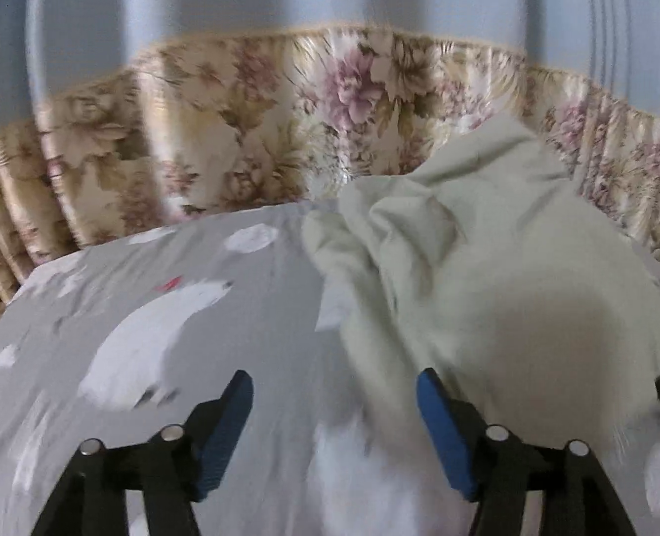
(1) Find the pale green garment. Give the pixel, then the depth in inches.
Solution: column 490, row 289, 5.9 inches
(2) For this image, determine the depth of the grey bed sheet seen at column 135, row 339.
Solution: Its depth is about 8.6 inches.
(3) At which pixel can you see the floral curtain, and how far away, in inches?
Solution: column 332, row 116, 16.1 inches
